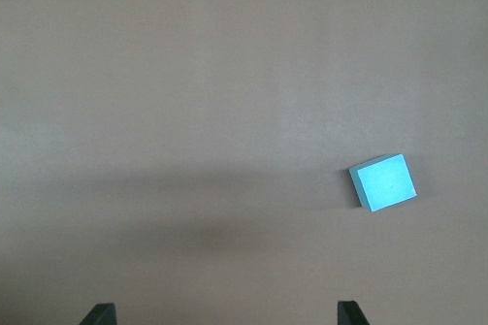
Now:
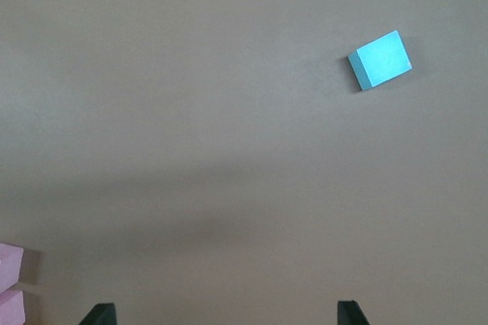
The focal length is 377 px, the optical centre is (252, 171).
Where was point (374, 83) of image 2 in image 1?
[374, 208]
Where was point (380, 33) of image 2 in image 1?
[385, 151]
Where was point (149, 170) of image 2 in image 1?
[125, 266]
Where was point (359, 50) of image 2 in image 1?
[360, 171]
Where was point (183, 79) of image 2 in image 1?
[171, 174]
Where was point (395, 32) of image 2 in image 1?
[400, 155]
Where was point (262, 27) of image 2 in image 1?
[260, 130]
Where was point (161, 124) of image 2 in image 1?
[143, 219]
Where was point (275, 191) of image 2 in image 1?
[258, 304]
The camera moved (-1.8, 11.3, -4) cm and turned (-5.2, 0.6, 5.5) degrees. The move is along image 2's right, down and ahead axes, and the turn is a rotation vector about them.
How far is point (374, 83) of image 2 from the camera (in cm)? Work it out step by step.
In image 1: (374, 208)
Lens distortion: small
With the camera's turn undone = (374, 208) rotated by (5.2, -0.6, -5.5) degrees = (371, 162)
Disparity in y = 162 - 83 = 79 px
Pixels from centre = 162 - 171 = -9 px
Depth = (focal length * move down - pixels from centre * move ahead) / disparity = (377 * 11.3 - (-9) * (-4)) / 79 = (4260.1 - 36) / 79 = 4224.1 / 79 = 53.5 cm
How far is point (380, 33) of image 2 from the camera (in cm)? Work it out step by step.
In image 1: (385, 151)
Lens distortion: small
With the camera's turn undone = (385, 151) rotated by (5.2, -0.6, -5.5) degrees = (378, 104)
Disparity in y = 104 - 33 = 71 px
Pixels from centre = 104 - 171 = -67 px
Depth = (focal length * move down - pixels from centre * move ahead) / disparity = (377 * 11.3 - (-67) * (-4)) / 71 = (4260.1 - 268) / 71 = 3992.1 / 71 = 56.2 cm
